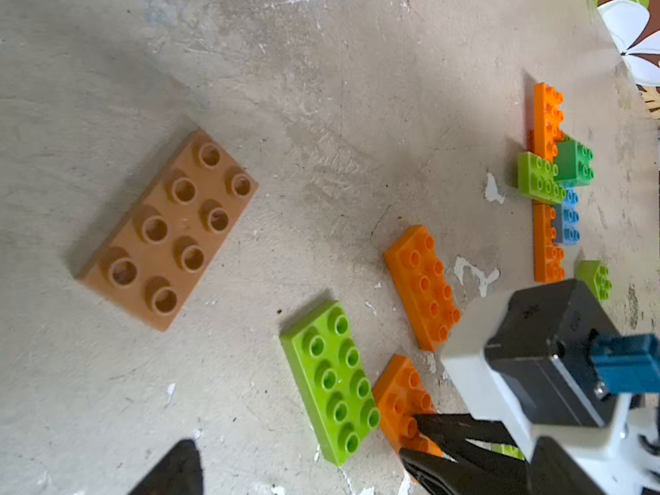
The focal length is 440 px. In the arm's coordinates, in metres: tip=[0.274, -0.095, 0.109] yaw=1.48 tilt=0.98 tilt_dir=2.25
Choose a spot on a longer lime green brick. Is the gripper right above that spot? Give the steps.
Longer lime green brick: pixel (321, 350)
Going straight down, the gripper lands at: (174, 391)
Gap right in the picture ~ 0.058 m
Gap up in the picture ~ 0.009 m
Picture right, in the arm's axes = (cos(yaw), sin(yaw)) = (cos(1.48), sin(1.48)) = (0.091, 0.996)
Picture up, in the arm's axes = (-sin(yaw), cos(yaw)) = (-0.996, 0.091)
Move = gap right * picture right + gap up * picture up = 0.058 * (0.091, 0.996) + 0.009 * (-0.996, 0.091) = (-0.004, 0.059) m
New position = tip + move = (0.274, -0.095) + (-0.004, 0.059) = (0.270, -0.036) m
Distance to move = sqrt((-0.004)**2 + 0.059**2) = 0.059 m
Lined up (within 0.02 m)? 0.059 >= 0.02, so no
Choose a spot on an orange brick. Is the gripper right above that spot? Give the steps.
Orange brick: pixel (413, 262)
Going straight down, the gripper lands at: (174, 391)
Gap right in the picture ~ 0.124 m
Gap up in the picture ~ 0.047 m
Picture right, in the arm's axes = (cos(yaw), sin(yaw)) = (cos(1.48), sin(1.48)) = (0.091, 0.996)
Picture up, in the arm's axes = (-sin(yaw), cos(yaw)) = (-0.996, 0.091)
Move = gap right * picture right + gap up * picture up = 0.124 * (0.091, 0.996) + 0.047 * (-0.996, 0.091) = (-0.036, 0.128) m
New position = tip + move = (0.274, -0.095) + (-0.036, 0.128) = (0.238, 0.033) m
Distance to move = sqrt((-0.036)**2 + 0.128**2) = 0.133 m
Lined up (within 0.02 m)? 0.133 >= 0.02, so no
